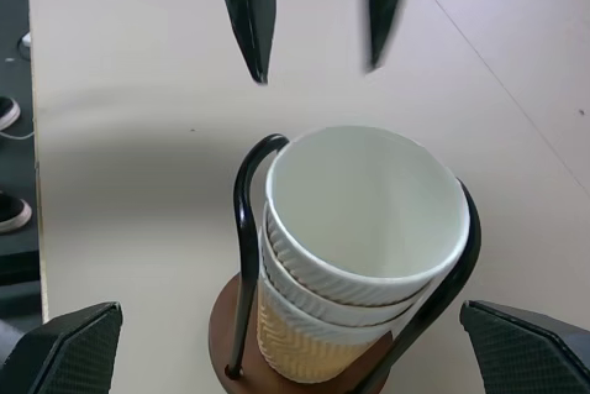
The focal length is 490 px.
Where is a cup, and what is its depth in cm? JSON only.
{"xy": [368, 215], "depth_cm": 21.0}
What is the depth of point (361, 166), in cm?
19.7
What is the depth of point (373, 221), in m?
0.210
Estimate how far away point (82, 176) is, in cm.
32.9
